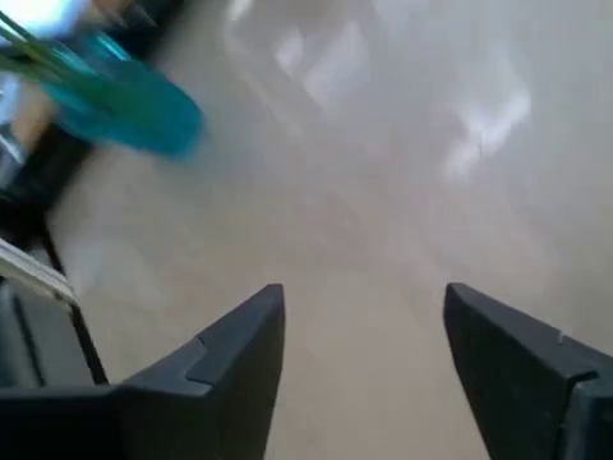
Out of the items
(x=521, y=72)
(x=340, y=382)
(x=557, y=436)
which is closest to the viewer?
(x=557, y=436)

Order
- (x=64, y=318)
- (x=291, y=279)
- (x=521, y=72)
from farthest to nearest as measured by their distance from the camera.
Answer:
(x=64, y=318)
(x=291, y=279)
(x=521, y=72)

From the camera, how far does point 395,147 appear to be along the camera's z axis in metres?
0.238

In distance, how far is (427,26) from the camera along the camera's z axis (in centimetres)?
23.7

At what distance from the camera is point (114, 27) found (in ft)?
1.145

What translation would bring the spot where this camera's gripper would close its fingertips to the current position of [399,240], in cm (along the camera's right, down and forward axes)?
(3.4, -1.2, 12.1)

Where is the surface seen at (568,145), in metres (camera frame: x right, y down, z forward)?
(0.126, -0.041, 0.188)

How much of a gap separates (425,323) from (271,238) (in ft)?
0.381

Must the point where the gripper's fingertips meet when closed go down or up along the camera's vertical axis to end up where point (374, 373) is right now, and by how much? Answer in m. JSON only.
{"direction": "down", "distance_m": 0.061}

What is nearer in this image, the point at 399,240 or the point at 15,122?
the point at 399,240

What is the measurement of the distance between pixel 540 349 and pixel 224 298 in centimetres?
25.0

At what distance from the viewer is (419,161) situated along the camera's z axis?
229mm

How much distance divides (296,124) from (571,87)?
0.162 metres

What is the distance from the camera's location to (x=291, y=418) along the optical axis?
25.2cm

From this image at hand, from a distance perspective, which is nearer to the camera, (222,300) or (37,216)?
(222,300)

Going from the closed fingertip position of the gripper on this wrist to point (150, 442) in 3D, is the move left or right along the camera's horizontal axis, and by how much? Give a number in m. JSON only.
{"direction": "left", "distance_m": 0.033}

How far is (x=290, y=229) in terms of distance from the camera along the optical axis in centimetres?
27.1

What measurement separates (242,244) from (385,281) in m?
0.110

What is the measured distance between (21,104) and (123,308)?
0.990 feet

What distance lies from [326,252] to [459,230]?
8.1cm

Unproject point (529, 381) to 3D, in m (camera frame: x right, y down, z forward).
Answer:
(0.037, 0.025, 0.066)

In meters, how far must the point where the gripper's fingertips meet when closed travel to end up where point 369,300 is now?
0.130

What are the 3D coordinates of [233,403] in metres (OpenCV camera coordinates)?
(-0.011, 0.027, 0.064)

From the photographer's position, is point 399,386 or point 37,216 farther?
point 37,216

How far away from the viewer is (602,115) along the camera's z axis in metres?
0.182

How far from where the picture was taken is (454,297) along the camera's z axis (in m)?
0.096

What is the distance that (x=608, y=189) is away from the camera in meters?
0.177
